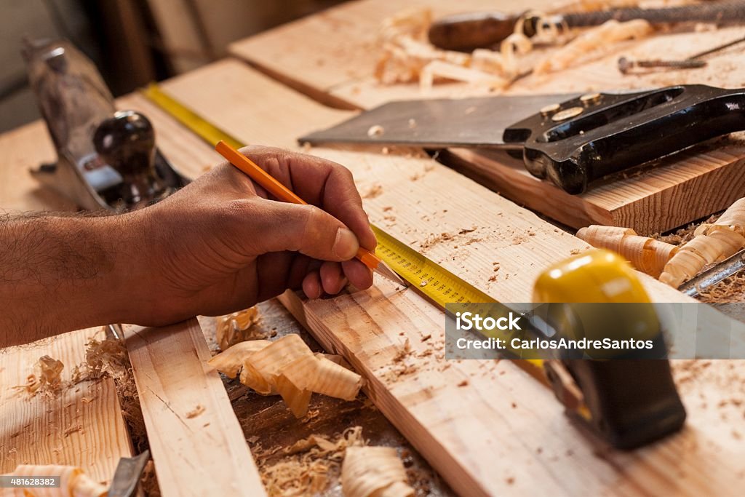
To fit around the curled wood shaving at (x=287, y=372), the fingers should spread 41 millimetres.
From where the picture was taken, the hand plane at (x=94, y=135) is about 942 millimetres away.
The saw blade at (x=436, y=122) appears at a camera distance of 933 millimetres.
